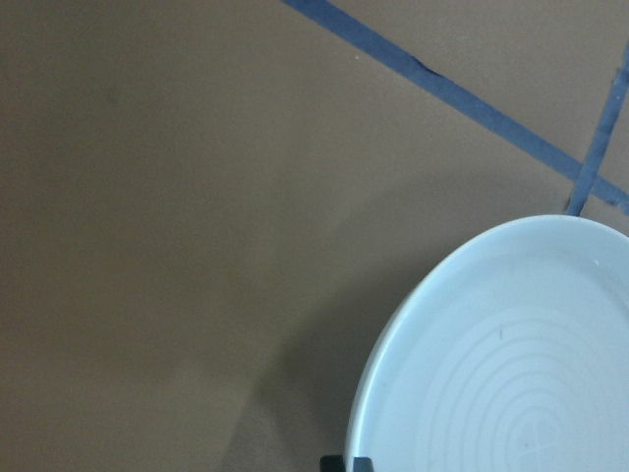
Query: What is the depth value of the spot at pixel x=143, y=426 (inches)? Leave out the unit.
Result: 6.5
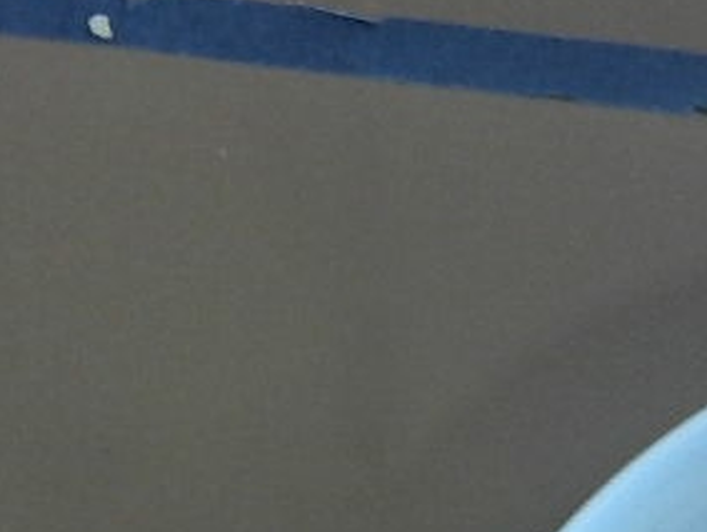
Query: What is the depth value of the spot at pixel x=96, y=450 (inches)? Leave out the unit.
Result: 6.4
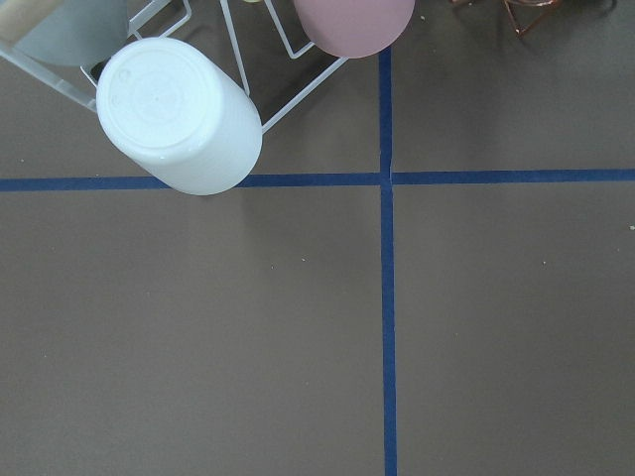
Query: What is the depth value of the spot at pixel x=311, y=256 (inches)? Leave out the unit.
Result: 14.4
